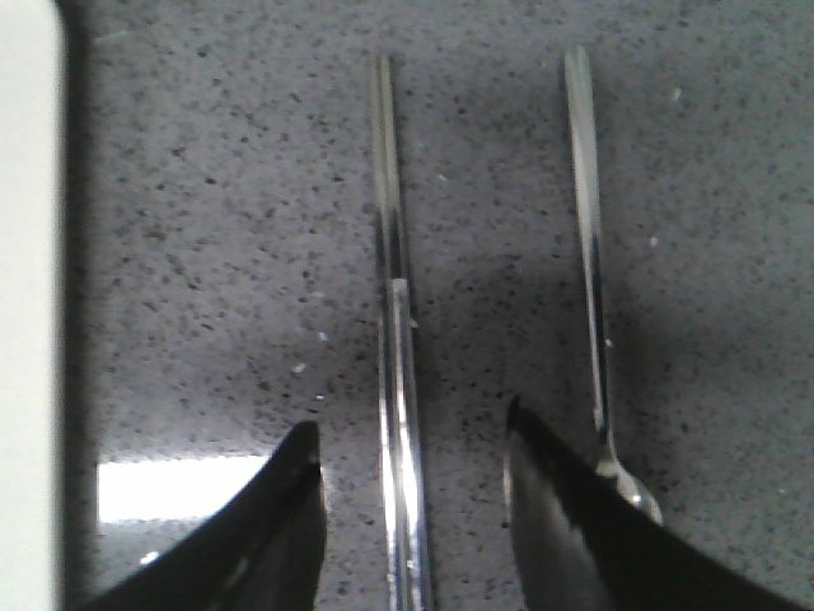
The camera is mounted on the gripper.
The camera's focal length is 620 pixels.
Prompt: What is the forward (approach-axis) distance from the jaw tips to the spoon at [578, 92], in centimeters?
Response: About 12.3 centimetres.

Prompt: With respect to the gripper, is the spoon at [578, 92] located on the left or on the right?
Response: Right.

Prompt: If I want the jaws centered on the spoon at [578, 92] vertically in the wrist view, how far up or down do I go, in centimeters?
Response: 5.9 centimetres up.

